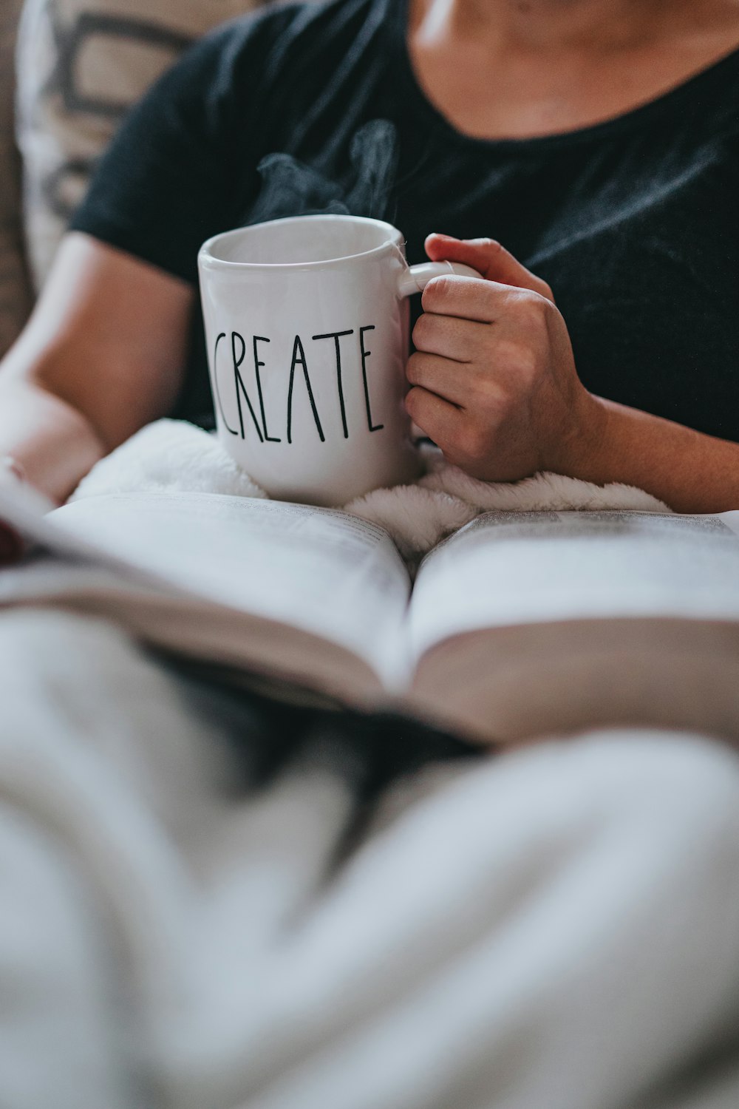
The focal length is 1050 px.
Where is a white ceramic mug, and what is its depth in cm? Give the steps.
Location: (314, 353)
Opposite edges: (301, 217), (327, 503)
Span in pixels = sqrt((327 - 301)^2 + (503 - 217)^2) = 287 px
Physical span ≈ 12.0 cm
Distance = focal length * physical span / span in pixels = 1050 * 12.0 / 287 = 43.9 cm
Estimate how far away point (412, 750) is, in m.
0.349
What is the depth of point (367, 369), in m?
0.438
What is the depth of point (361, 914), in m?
0.294
